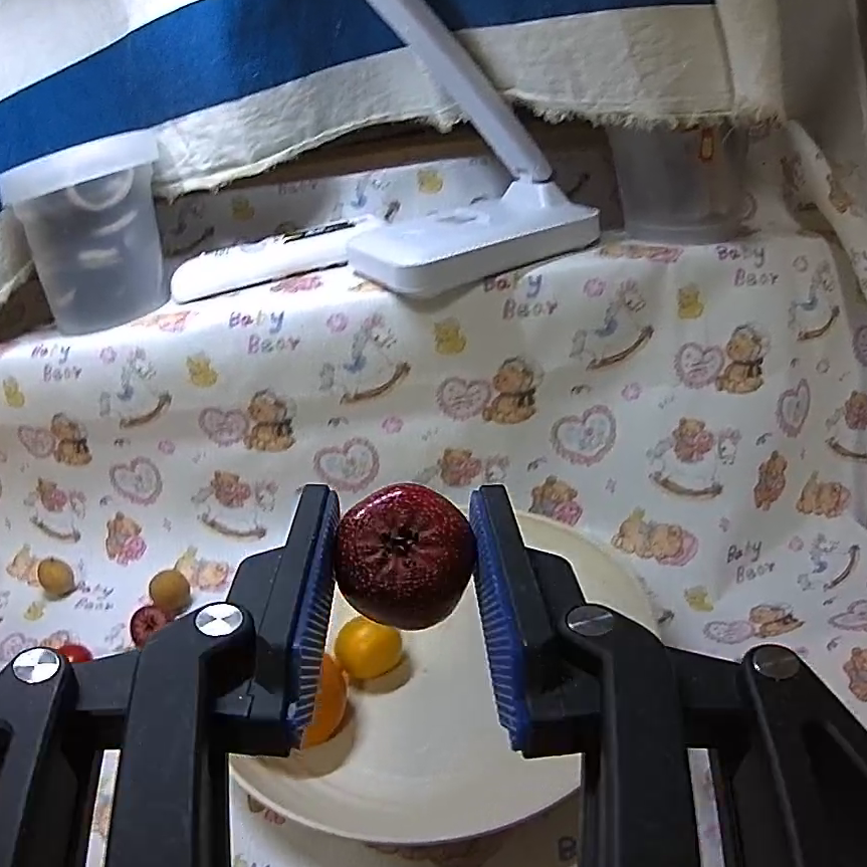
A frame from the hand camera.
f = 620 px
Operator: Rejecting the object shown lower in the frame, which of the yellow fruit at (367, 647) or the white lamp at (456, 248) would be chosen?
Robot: the white lamp
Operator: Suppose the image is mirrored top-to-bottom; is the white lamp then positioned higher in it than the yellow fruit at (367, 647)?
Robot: no
